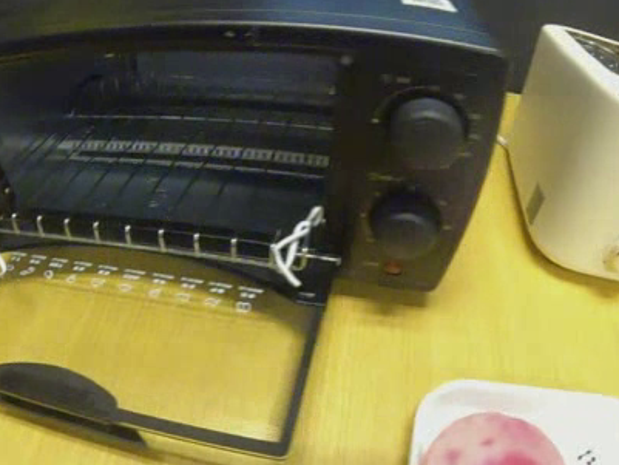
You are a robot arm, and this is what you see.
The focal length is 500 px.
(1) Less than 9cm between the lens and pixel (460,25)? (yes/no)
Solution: No
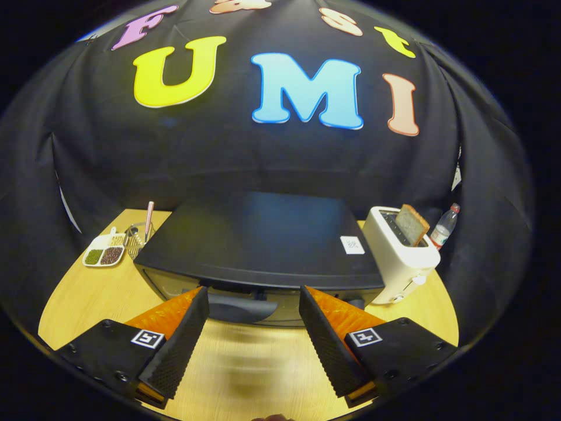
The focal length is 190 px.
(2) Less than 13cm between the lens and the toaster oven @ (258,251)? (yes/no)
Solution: No
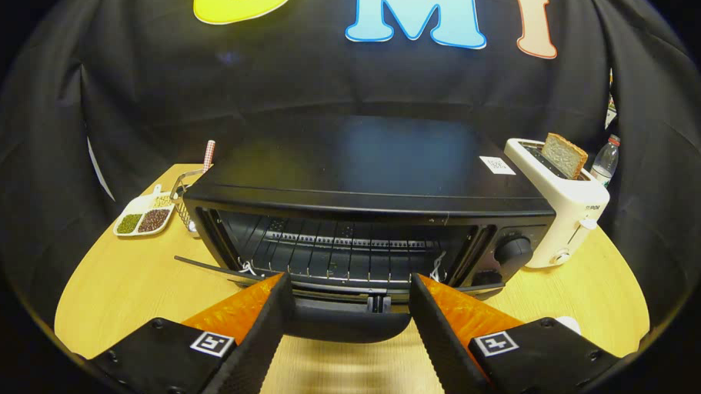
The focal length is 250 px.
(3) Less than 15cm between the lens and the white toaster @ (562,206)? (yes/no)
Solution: No
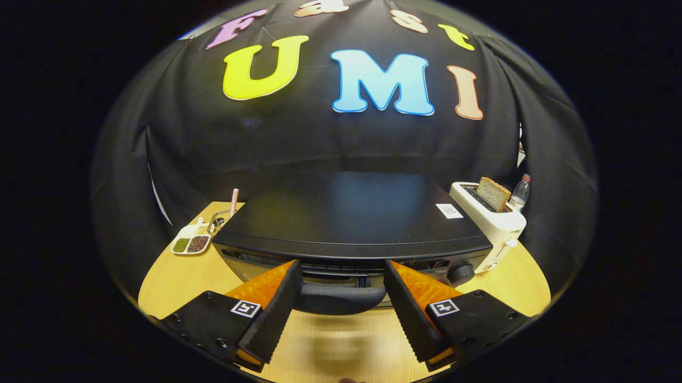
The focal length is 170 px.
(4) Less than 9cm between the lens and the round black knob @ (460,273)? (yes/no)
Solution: No
